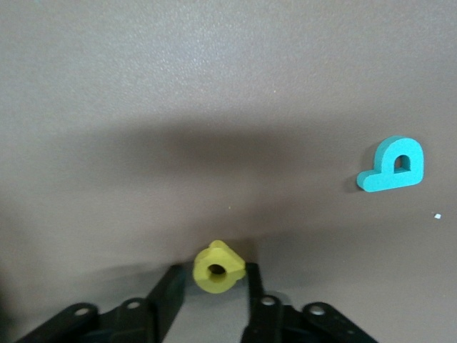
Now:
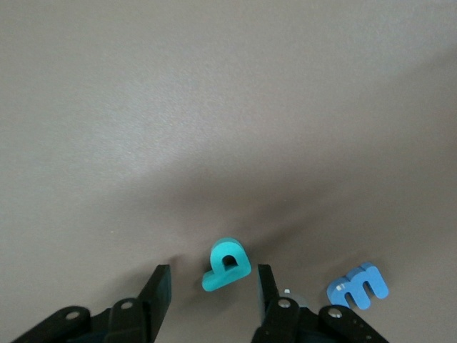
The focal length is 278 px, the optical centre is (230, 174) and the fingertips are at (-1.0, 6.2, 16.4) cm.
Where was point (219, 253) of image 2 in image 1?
[393, 151]
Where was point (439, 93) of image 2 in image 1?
out of view
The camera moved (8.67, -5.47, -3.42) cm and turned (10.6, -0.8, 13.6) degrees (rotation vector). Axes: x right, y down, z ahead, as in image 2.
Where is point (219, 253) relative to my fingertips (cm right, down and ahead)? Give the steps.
Same point in image 1: (393, 151)
Lens distortion: small
Without the rotation = (393, 151) rotated by (-10.6, 0.8, -13.6) degrees = (392, 164)
Shift in x = 392 - 219 = 173 px
Pixels from centre = 392 - 230 = 162 px
Depth = (focal length * move right - pixels from centre * move ahead) / shift = (278 * 8.67 - 162 * (-3.42)) / 173 = (2410.26 - (-554.04)) / 173 = 2964.3 / 173 = 17.1 cm
Right of the camera = (x - centre x) * depth / focal length = (219 - 230) * 17.1 / 278 = -0.7 cm
Down from the camera = (y - centre y) * depth / focal length = (253 - 174) * 17.1 / 278 = 4.9 cm
Offset = (right, down, depth) - fingertips = (-0.7, 4.9, 17.1) - (-1.0, 6.2, 16.4) = (0.3, -1.3, 0.7) cm
Is that point where the fingertips would close? maybe
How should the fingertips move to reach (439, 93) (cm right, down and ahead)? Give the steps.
Same point in image 1: out of view, so can't triangulate
Depth by eye: about 18.3 cm
Right of the camera: about 13.9 cm
Down from the camera: about -5.4 cm
Offset = (right, down, depth) - fingertips = (13.9, -5.4, 18.3) - (-1.0, 6.2, 16.4) = (14.9, -11.6, 1.9) cm
Is that point where the fingertips would close? no
